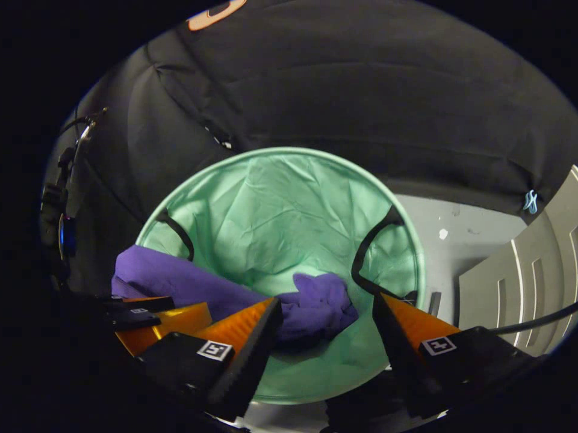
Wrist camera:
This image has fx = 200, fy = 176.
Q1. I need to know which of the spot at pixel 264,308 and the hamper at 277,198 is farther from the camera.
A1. The farther one is the hamper at 277,198.

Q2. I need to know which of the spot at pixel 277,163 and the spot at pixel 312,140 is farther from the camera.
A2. The farther one is the spot at pixel 312,140.

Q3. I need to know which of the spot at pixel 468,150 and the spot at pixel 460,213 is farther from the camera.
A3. The farther one is the spot at pixel 460,213.

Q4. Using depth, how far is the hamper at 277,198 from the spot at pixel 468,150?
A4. Around 0.777 m.

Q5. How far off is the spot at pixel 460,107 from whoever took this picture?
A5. It's about 0.342 m away.

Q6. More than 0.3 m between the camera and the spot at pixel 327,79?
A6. yes

